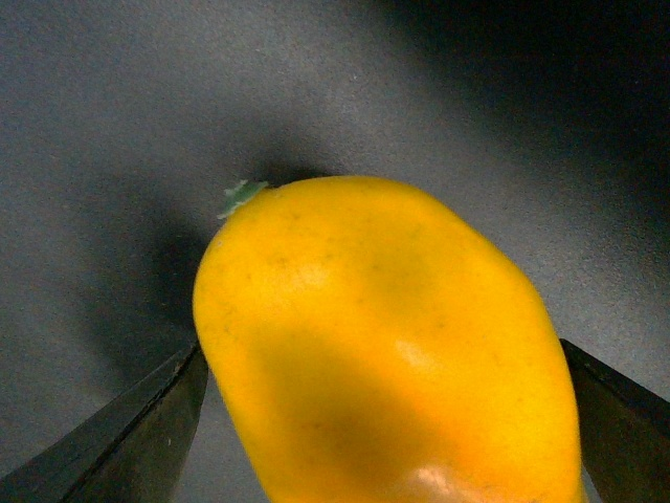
Input: From the end effector's own viewpoint, up or down to point at the mango at (386, 346)?
[A] down
[B] up
Output: B
